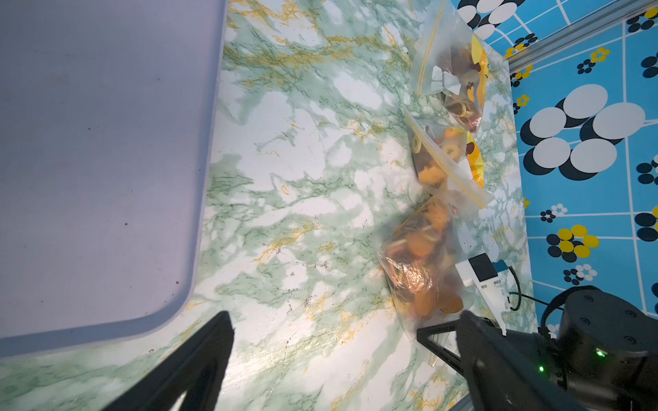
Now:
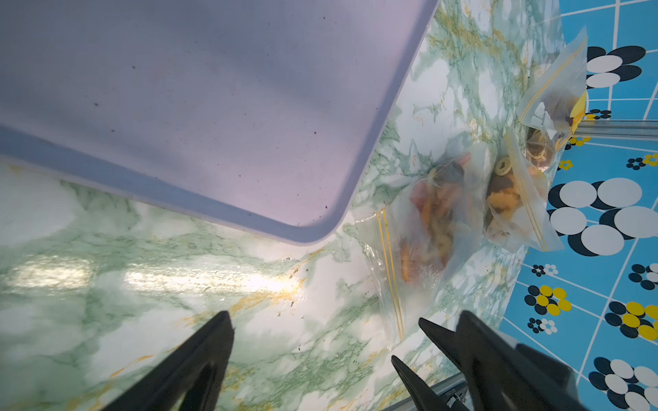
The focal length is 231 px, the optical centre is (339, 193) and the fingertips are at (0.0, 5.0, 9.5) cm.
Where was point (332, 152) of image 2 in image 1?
[158, 230]
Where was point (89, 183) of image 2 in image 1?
out of view
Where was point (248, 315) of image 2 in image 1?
out of view
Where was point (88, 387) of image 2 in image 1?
out of view
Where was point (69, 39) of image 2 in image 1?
out of view
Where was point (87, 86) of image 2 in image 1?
out of view
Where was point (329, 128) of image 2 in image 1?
[143, 211]
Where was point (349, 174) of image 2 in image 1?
[190, 241]
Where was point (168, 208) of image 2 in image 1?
out of view
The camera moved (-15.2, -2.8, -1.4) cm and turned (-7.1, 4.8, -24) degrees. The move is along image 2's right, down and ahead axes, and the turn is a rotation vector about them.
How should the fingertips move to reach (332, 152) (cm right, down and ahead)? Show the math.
In image 1: (158, 230)
Lens distortion: small
With the camera's turn undone = (158, 230) rotated by (7.1, -4.8, 24) degrees = (130, 116)
Parallax in x = 130 - 332 = -202 px
Pixels from centre = 130 - 339 = -209 px
Depth = (focal length · move right - pixels from centre · move ahead) / parallax = (231 · (-15.2) - (-209) · (-1.4)) / (-202) = (-3511.2 - 292.6) / (-202) = -3803.8 / (-202) = 18.8 cm
Right of the camera = (x - centre x) · depth / focal length = (332 - 339) · 18.8 / 231 = -0.6 cm
Down from the camera = (y - centre y) · depth / focal length = (152 - 193) · 18.8 / 231 = -3.3 cm
From the fingertips = (right, down, depth) - fingertips = (-0.6, -3.3, 18.8) - (0.0, 5.0, 9.5) = (-0.6, -8.3, 9.3) cm
Would closing now pinch that exact spot? no
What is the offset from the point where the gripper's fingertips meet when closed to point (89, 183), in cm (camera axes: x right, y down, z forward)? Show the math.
In image 1: out of view, so can't triangulate
Depth ≈ 10.3 cm
Right of the camera = (x - centre x) · depth / focal length = (89 - 339) · 10.3 / 231 = -11.1 cm
Down from the camera = (y - centre y) · depth / focal length = (183 - 193) · 10.3 / 231 = -0.4 cm
From the fingertips = (right, down, depth) - fingertips = (-11.1, -0.4, 10.3) - (0.0, 5.0, 9.5) = (-11.1, -5.4, 0.8) cm
Would closing now pinch that exact spot? no
